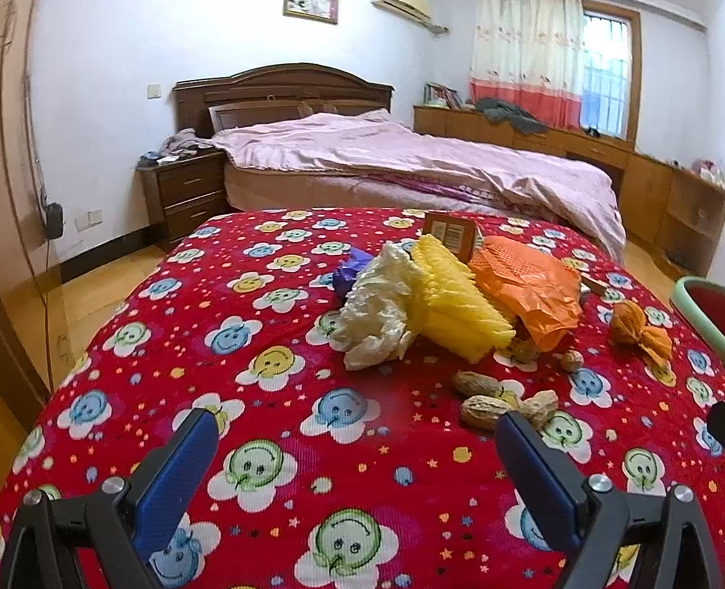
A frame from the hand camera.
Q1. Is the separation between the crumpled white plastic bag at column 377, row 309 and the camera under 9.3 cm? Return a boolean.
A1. False

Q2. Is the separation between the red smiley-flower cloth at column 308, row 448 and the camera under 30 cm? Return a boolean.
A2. True

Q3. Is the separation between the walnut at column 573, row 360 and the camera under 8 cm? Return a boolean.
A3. False

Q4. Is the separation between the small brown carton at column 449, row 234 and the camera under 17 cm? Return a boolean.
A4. False

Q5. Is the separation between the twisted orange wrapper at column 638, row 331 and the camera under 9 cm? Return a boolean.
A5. False

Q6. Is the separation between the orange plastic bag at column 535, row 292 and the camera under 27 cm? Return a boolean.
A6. True

